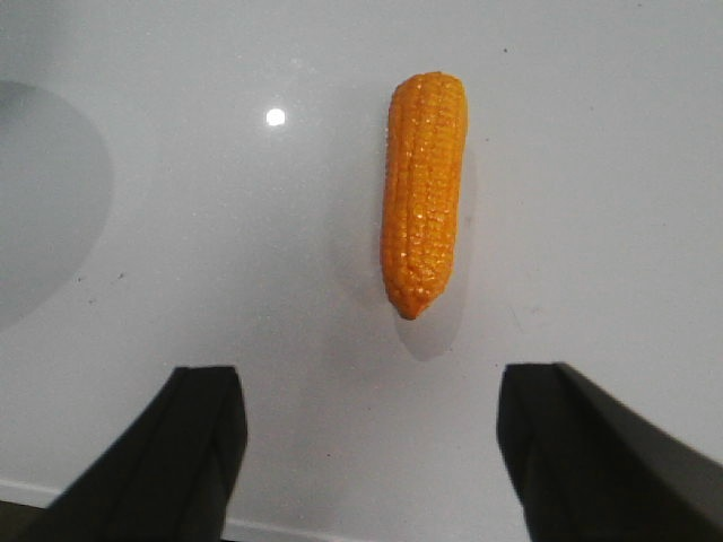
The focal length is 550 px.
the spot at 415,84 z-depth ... 30.2 cm
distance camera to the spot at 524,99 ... 34.4 cm
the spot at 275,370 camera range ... 30.1 cm
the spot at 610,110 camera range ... 34.0 cm
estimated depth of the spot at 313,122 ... 34.5 cm
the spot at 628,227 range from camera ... 31.8 cm
